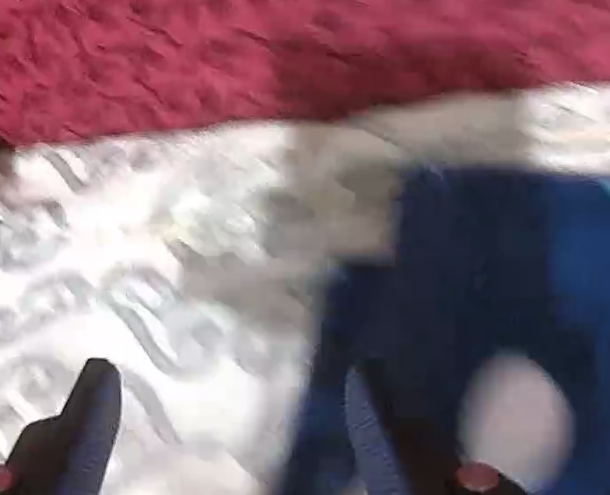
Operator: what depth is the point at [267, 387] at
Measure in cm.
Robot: 19.6
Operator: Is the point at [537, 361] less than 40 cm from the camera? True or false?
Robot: true
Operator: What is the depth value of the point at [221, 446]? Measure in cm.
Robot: 19.1
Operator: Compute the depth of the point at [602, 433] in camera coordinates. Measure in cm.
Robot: 16.0
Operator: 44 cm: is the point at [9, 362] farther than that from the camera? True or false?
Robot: false
